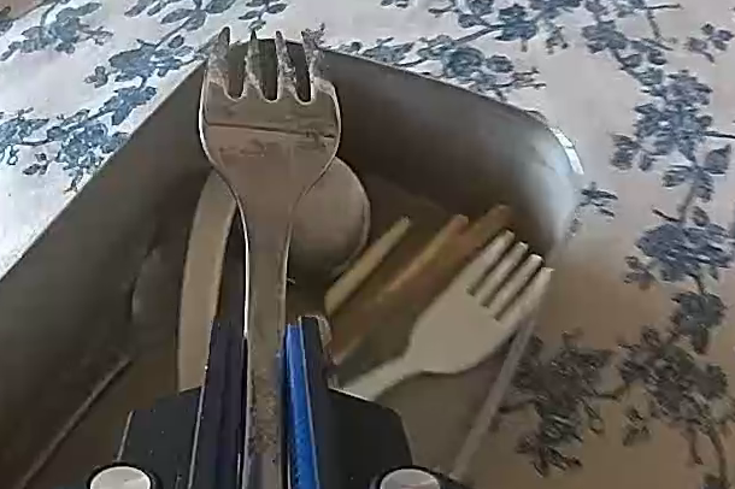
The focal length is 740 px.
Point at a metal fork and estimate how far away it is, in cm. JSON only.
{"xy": [269, 137], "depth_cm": 14.8}
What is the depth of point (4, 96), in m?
0.322
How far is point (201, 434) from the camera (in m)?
0.093
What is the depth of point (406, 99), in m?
0.225
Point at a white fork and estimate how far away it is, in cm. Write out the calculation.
Pixel: (483, 306)
Edge pixels: (426, 307), (480, 362)
Size in the image = √((480 − 426)² + (362 − 307)²) = 77 px
Actual size ≈ 2.3 cm
Depth = focal length × actual size ÷ size in the image = 740 × 2.3 ÷ 77 = 22.1 cm
